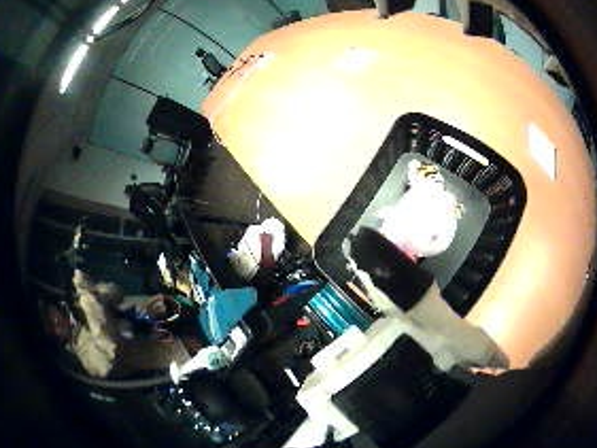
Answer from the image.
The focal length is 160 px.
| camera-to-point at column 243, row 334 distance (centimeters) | 45.4 |
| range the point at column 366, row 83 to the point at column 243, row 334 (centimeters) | 96.5 |
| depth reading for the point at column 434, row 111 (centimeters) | 28.9 |
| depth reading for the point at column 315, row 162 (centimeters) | 49.6 |
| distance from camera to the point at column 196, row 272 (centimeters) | 56.0 |
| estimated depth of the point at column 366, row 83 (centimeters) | 41.0 |
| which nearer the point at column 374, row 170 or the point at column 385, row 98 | point at column 374, row 170 |
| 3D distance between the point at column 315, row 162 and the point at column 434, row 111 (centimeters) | 40.9 |
